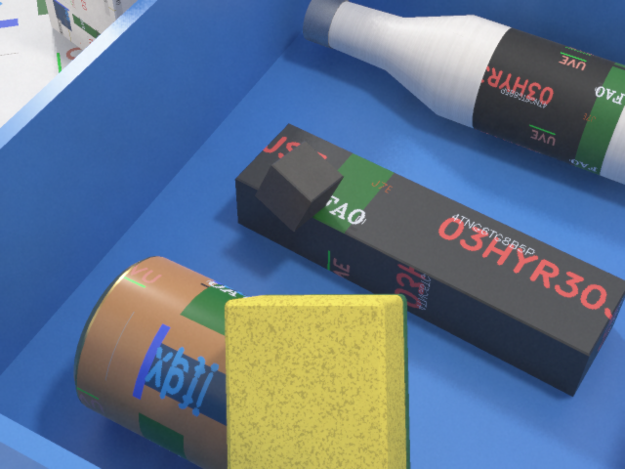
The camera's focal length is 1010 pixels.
(1) how far away is the box at (446, 264) from the camera in this shot
Answer in a sentence.
Solution: It's 0.482m away.
(2) how far away is the block at (299, 186) from the camera in this shot
Answer in a sentence.
Solution: It's 0.471m away.
(3) how far away is the bottle at (491, 79) from the camera in this shot
Answer in a sentence.
Solution: It's 0.547m away.
(4) how far away is the spot at (497, 29) from the camera in this shot
Answer in a sentence.
Solution: It's 0.559m away.
